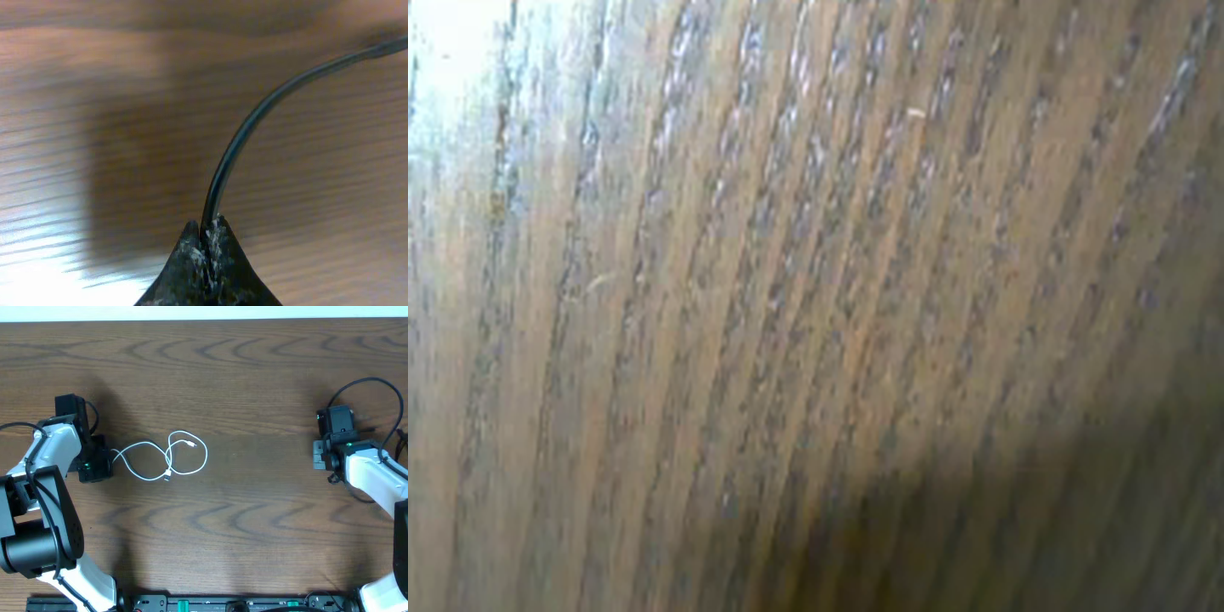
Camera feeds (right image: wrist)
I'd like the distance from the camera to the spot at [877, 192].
7.3 centimeters.
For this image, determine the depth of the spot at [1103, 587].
8.9 centimeters.
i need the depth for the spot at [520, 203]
7.3 centimeters.
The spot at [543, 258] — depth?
7.5 centimeters.
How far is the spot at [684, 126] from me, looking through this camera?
7.1 centimeters.
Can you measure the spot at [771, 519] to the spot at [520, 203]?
3.5 centimeters.
